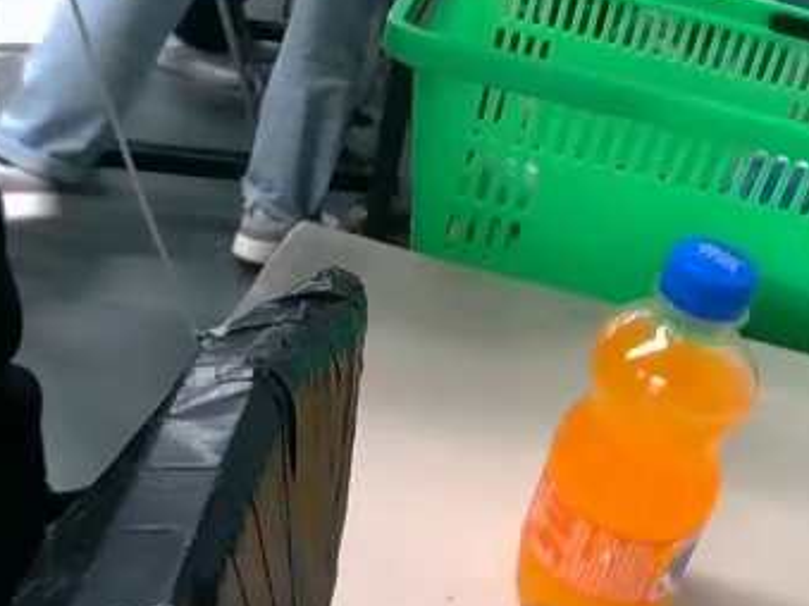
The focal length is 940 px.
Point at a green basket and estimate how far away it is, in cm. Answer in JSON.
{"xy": [612, 113], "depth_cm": 51.8}
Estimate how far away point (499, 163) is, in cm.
55.5
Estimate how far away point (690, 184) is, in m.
0.542
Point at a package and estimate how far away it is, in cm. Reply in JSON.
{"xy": [242, 506], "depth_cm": 6.3}
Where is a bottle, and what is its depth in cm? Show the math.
Position in the image: (628, 490)
Edge pixels: (568, 411), (719, 477)
Size in the image = √((719 - 568)² + (477 - 411)²) = 165 px
Actual size ≈ 5.4 cm
Distance = focal length · actual size / size in the image = 940 · 5.4 / 165 = 30.8 cm
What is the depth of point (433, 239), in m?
0.590
